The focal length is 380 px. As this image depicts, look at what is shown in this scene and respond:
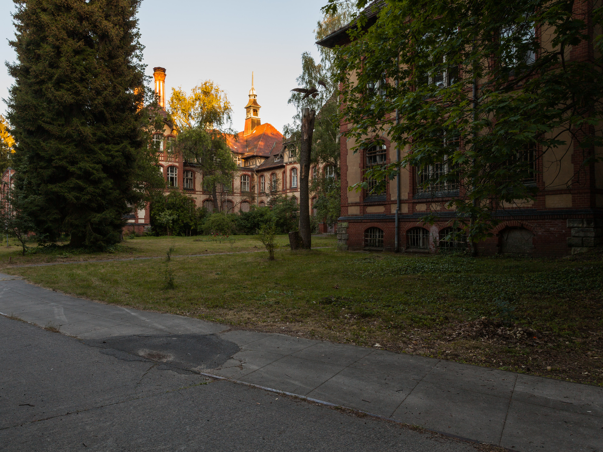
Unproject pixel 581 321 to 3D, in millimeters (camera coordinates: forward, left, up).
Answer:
(6088, -4403, -1505)

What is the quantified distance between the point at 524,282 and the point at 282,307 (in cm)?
549

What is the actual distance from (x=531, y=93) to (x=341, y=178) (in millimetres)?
12000

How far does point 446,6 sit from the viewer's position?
842 centimetres

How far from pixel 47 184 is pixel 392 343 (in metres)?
17.9

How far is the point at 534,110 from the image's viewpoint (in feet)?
20.6

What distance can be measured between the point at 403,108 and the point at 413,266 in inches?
203

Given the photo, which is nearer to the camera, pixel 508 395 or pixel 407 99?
pixel 508 395

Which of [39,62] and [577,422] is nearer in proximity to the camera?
[577,422]

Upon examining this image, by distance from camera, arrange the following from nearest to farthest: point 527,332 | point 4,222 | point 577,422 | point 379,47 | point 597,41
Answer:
point 577,422 → point 527,332 → point 597,41 → point 379,47 → point 4,222

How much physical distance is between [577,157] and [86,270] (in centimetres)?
1651

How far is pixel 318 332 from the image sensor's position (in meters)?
6.00

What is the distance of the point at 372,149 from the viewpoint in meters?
18.0

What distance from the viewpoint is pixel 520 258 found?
12475mm

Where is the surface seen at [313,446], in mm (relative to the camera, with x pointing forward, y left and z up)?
(2916, -92, -1684)

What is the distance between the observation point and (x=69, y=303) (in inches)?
321

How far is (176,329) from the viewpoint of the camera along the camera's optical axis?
20.0ft

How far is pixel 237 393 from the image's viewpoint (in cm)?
384

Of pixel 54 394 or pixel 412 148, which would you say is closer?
pixel 54 394

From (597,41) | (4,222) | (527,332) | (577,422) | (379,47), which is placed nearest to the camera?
(577,422)

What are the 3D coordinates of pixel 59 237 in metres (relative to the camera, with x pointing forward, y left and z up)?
(21.04, 13.47, -0.67)

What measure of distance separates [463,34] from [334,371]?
7345 millimetres

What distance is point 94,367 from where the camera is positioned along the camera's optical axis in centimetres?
451
